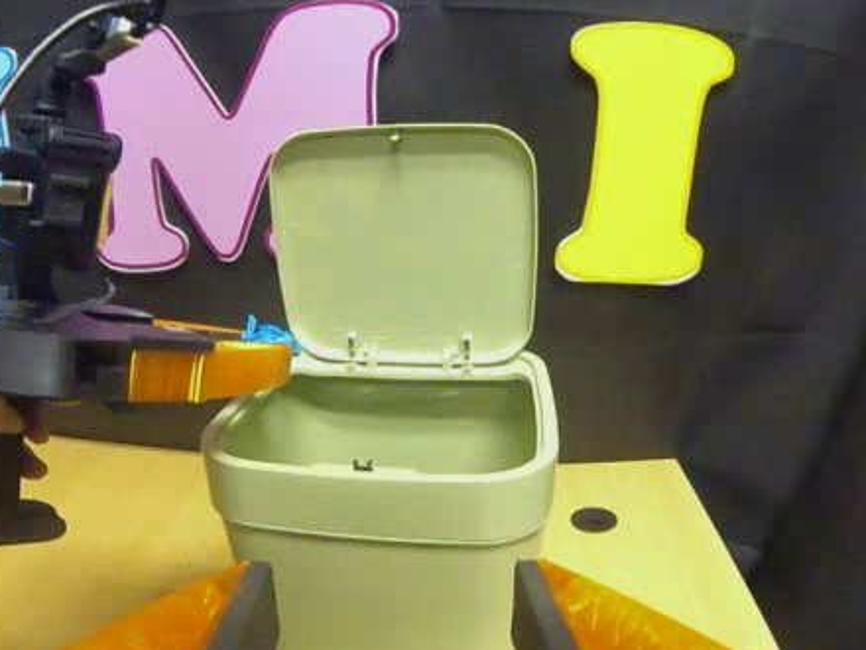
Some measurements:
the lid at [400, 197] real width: 18.0cm.
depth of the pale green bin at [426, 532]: 27.1cm.
